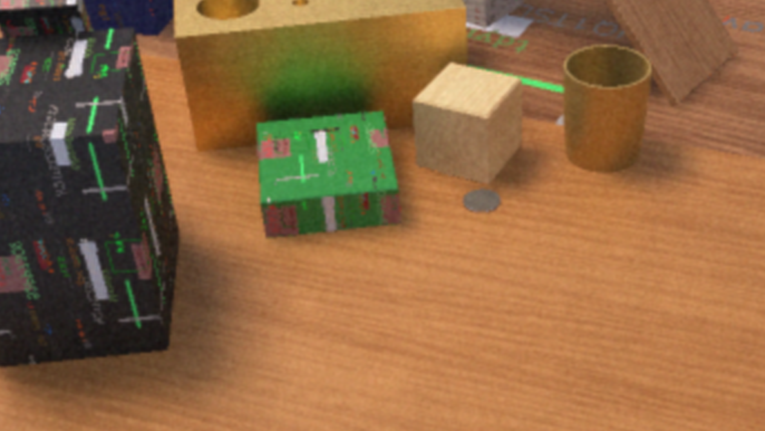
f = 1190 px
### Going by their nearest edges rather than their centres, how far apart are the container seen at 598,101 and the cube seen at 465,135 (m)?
0.025

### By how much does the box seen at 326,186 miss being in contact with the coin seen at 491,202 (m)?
0.038

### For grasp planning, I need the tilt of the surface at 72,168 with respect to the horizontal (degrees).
90

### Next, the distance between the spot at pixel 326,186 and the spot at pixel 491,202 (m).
0.096

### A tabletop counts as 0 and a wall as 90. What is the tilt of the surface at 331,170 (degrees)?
0

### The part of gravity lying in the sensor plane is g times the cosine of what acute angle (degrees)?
36

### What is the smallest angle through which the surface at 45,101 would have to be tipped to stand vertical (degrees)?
90

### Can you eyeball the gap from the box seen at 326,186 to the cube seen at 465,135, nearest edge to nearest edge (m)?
0.016

